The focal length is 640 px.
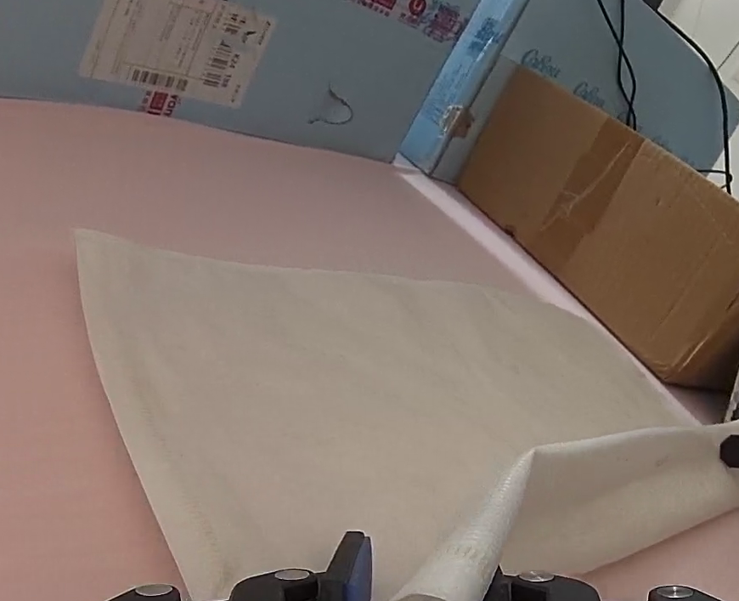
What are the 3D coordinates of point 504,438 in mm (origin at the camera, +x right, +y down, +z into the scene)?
(57, 58, 259)

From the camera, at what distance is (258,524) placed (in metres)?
0.163

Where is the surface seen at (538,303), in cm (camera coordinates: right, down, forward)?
(11.5, 0.0, 42.4)

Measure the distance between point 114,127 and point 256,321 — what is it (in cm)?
21.0

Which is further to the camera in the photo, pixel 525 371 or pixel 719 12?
pixel 719 12

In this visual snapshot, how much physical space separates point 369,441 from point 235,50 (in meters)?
0.334

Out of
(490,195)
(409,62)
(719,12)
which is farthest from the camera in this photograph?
(719,12)

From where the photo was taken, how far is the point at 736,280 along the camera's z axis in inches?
14.93

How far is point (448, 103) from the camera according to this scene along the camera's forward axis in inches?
23.71

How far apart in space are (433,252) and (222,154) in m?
0.158

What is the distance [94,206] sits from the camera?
27.9 cm

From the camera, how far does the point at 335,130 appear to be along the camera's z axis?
1.721 feet

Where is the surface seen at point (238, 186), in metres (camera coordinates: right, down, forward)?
(-0.079, -0.070, 0.375)

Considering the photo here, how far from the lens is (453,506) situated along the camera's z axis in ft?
0.668

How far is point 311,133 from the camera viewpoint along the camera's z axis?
513mm

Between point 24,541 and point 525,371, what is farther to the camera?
point 525,371

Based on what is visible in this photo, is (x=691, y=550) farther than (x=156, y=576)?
Yes

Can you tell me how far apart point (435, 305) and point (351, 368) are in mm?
98

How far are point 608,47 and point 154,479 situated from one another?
0.636m

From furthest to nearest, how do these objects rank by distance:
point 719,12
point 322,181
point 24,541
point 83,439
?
1. point 719,12
2. point 322,181
3. point 83,439
4. point 24,541

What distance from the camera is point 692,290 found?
40.7cm

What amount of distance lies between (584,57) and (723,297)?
336mm

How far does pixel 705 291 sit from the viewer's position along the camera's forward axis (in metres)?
0.399
